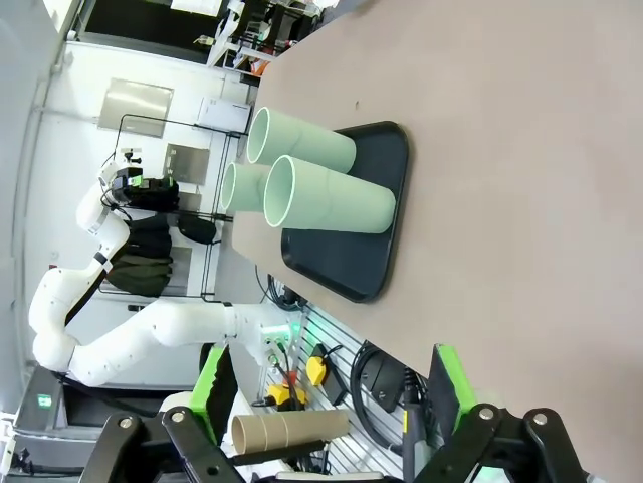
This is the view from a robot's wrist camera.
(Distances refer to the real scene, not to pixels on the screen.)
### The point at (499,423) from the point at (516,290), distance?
25.2 cm

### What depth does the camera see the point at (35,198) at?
330.1 cm

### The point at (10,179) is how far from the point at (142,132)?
165.1 cm

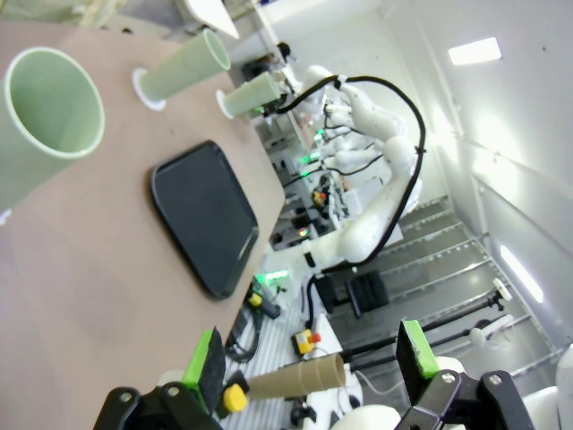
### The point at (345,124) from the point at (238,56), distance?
244.8 cm

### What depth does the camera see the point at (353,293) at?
352.9 cm

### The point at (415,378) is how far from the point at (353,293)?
358.3 cm

